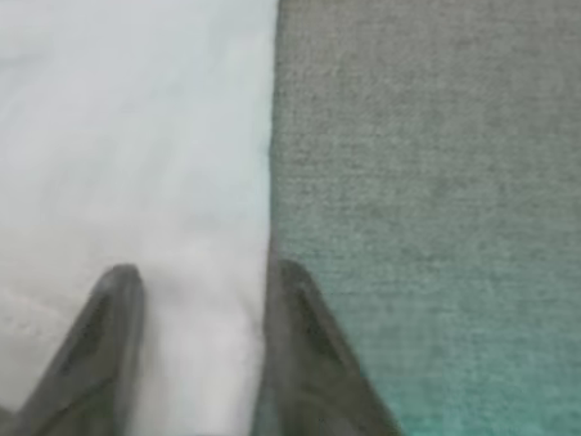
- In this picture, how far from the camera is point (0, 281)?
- 9.3 cm
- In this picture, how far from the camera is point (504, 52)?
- 13.1 cm
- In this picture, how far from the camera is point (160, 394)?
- 8.7 cm
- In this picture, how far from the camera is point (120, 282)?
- 8.8 cm
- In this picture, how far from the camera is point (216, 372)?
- 8.9 cm
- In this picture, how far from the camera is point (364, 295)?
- 10.0 cm
